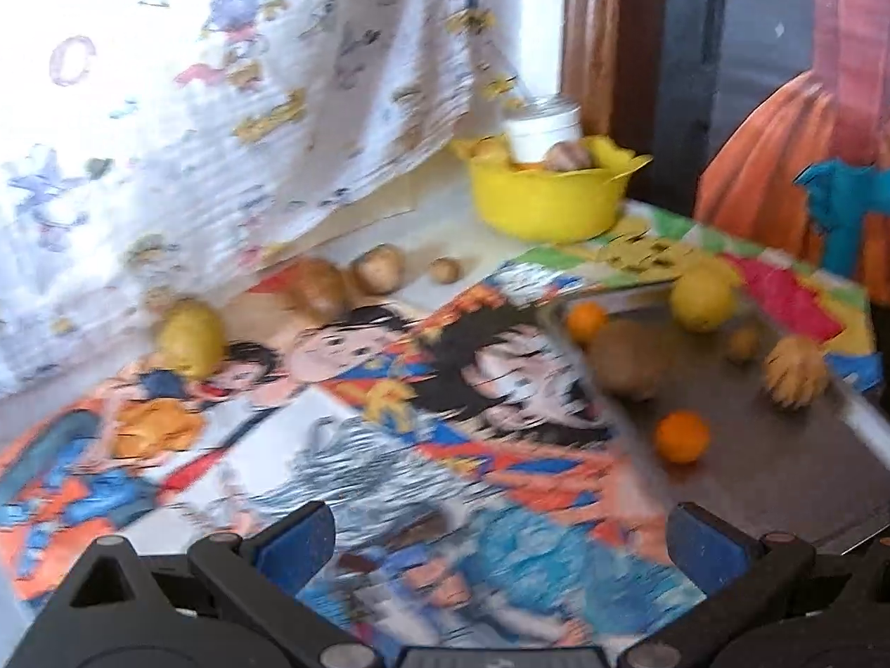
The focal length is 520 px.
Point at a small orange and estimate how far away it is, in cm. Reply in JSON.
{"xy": [681, 439], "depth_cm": 30.0}
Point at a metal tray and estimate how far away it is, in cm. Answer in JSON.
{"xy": [822, 470], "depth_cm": 29.8}
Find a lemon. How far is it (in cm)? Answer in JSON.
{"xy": [701, 299], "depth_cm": 40.1}
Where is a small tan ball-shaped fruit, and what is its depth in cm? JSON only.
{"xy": [795, 365], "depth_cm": 32.4}
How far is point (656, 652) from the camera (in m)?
0.061
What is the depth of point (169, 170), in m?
0.285
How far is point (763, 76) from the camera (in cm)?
65.4
